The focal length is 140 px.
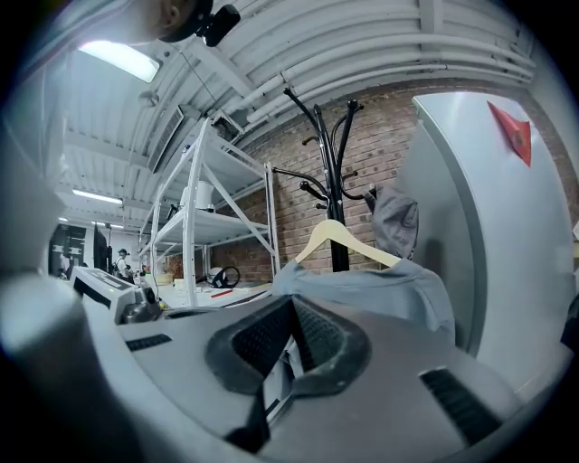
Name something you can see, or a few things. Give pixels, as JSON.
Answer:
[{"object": "shirt", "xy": [380, 288]}]

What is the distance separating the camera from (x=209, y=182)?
1.024m

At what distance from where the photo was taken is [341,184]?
0.381 meters

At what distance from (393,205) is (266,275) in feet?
3.332

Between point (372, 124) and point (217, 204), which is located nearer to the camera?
point (372, 124)

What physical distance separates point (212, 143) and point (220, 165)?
7.92 inches

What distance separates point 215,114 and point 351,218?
166.9cm

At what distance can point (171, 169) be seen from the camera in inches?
60.79

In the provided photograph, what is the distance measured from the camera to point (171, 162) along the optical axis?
142.5 cm

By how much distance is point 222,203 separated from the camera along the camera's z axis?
1.418 metres

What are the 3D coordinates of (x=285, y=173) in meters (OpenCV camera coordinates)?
(-0.022, -0.197, 0.467)

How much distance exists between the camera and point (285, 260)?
1013 mm

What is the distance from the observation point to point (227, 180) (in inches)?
41.62

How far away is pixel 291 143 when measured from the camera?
3.709ft

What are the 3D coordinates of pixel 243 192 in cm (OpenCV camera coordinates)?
(-45.9, -35.0, 125.3)

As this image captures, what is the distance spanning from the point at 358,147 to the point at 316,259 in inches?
33.39

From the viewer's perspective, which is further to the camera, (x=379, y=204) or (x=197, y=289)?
(x=197, y=289)

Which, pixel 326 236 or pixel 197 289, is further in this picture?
pixel 197 289
